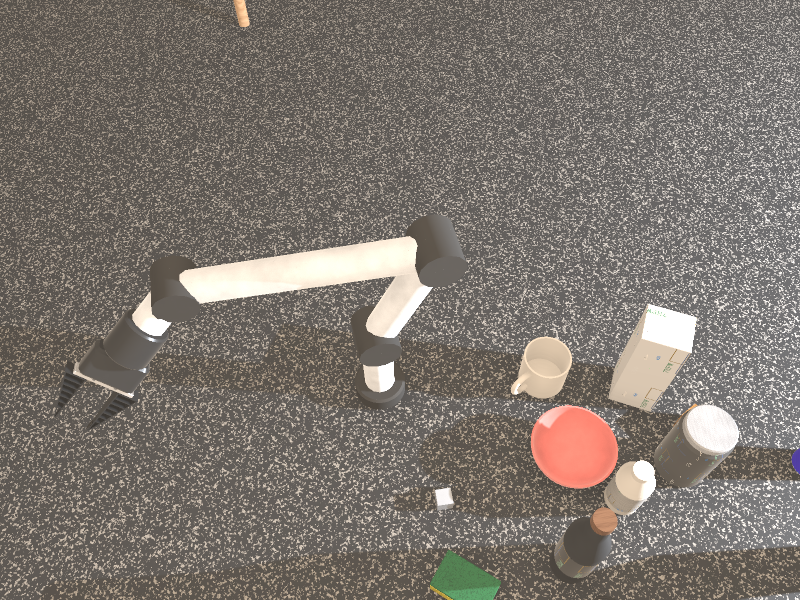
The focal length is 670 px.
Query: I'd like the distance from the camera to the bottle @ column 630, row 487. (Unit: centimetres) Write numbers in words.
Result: Ninety-nine centimetres
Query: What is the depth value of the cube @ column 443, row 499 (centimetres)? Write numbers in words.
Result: One hundred six centimetres
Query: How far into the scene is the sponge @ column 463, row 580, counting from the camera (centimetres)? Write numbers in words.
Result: Ninety-eight centimetres
